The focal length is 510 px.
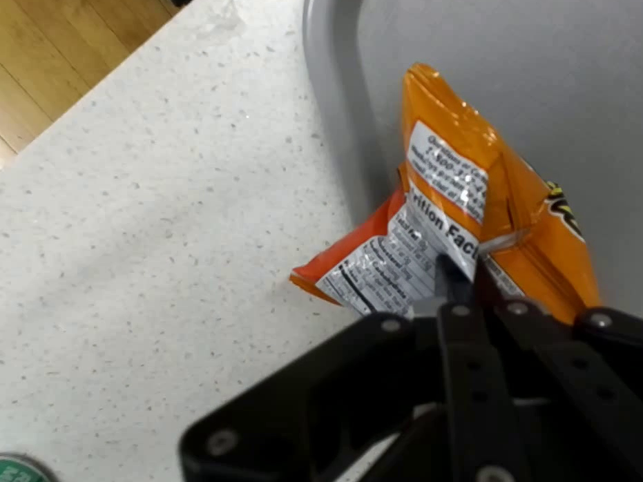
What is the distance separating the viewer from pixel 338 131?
21.4 centimetres

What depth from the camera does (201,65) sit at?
0.22 meters

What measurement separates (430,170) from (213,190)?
0.12 meters

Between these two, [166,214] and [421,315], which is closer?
[421,315]

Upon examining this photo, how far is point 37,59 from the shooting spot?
1.12 meters

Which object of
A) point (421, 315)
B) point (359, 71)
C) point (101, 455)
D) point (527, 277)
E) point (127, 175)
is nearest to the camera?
point (421, 315)

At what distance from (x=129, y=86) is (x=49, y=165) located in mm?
54

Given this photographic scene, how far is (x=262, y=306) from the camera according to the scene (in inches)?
10.05

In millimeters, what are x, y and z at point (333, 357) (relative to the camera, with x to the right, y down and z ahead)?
(3, 25, 109)

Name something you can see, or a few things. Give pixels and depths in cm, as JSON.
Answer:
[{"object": "speckled white worktop", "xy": [165, 199], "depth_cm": 24.3}]

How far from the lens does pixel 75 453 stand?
0.968ft

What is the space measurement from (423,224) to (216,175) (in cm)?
11.3

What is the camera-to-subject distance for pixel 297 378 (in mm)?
103

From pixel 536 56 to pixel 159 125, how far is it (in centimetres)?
16.5

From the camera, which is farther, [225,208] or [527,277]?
[225,208]

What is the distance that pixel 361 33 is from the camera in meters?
0.21

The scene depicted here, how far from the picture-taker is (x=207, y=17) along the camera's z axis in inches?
8.48

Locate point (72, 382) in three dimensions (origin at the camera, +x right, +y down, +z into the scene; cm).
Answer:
(-13.0, 7.4, 28.0)
